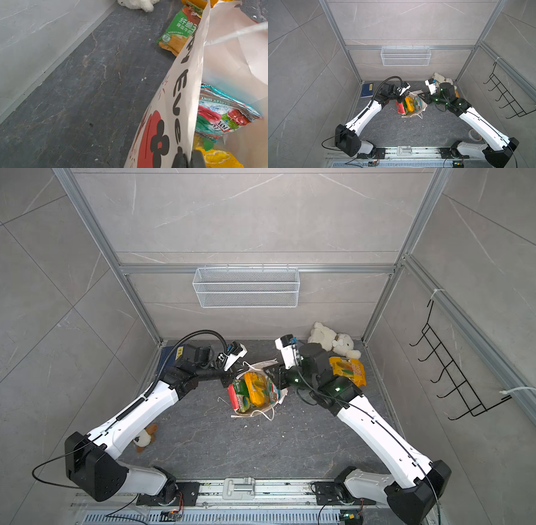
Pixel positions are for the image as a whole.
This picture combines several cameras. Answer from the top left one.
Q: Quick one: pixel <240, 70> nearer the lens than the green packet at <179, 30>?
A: yes
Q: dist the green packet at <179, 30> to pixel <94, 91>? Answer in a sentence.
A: The estimated distance from pixel <94, 91> to the green packet at <179, 30> is 9.1 in.
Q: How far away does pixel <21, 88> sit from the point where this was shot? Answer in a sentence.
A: In this image, the depth of pixel <21, 88> is roughly 21.4 in.
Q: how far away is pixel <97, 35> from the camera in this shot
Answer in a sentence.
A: From the viewpoint of this photo, pixel <97, 35> is 21.9 in away.
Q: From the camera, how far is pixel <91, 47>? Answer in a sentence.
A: Pixel <91, 47> has a depth from the camera of 21.3 in.
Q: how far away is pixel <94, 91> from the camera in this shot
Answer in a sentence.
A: Pixel <94, 91> appears at a camera distance of 18.7 in.
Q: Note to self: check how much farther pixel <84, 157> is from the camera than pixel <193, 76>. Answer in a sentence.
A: The depth gap between pixel <193, 76> and the farther pixel <84, 157> is 12.1 in.
